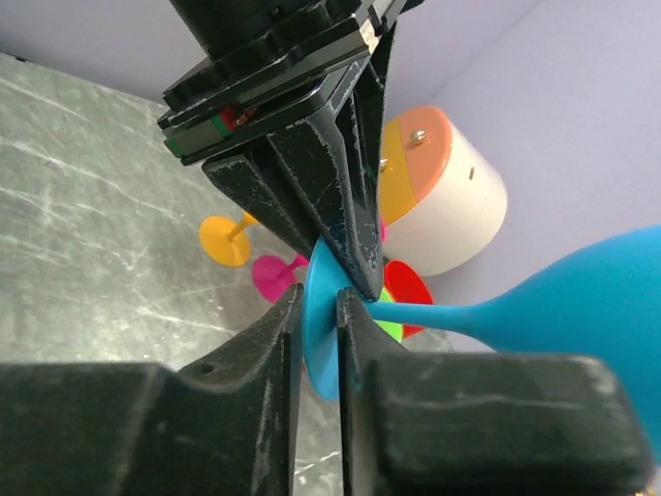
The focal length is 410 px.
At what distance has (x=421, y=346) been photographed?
72.1 cm

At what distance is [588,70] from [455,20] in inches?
9.22

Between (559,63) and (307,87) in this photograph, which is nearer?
(307,87)

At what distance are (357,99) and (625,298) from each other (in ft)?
0.367

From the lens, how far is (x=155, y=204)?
47.7 cm

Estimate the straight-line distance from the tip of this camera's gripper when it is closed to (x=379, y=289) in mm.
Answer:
27

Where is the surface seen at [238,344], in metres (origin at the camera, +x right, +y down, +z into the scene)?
(-0.023, 0.023, 0.093)

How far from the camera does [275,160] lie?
0.138 meters

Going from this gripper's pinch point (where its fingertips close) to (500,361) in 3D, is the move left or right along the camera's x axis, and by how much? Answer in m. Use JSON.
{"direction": "right", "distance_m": 0.017}

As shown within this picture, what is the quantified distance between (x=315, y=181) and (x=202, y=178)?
0.468 m

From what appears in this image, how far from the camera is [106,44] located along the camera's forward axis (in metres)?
0.507

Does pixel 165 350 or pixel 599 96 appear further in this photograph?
pixel 599 96

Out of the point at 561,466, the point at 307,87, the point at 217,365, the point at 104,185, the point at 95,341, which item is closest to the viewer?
the point at 561,466

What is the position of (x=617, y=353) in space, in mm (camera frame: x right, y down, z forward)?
(73, 29, 105)

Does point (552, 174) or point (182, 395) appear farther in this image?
point (552, 174)

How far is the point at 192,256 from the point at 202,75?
1.257 ft

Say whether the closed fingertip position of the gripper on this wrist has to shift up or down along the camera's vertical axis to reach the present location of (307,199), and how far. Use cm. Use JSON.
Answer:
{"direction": "up", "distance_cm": 3.2}

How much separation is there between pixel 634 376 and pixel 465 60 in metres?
0.794

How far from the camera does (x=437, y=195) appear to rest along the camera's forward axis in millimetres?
570

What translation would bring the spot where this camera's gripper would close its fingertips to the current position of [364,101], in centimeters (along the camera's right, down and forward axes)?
(1.3, -7.3, 1.0)

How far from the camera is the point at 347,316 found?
0.367 feet

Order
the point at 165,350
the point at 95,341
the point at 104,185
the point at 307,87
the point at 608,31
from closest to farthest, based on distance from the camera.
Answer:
the point at 307,87
the point at 95,341
the point at 165,350
the point at 104,185
the point at 608,31

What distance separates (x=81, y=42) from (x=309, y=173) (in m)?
0.530

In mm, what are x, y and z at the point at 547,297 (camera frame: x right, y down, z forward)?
(66, 16, 127)

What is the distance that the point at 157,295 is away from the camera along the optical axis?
42.0 centimetres

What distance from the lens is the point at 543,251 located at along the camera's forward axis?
700mm

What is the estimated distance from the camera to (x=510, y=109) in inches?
29.36
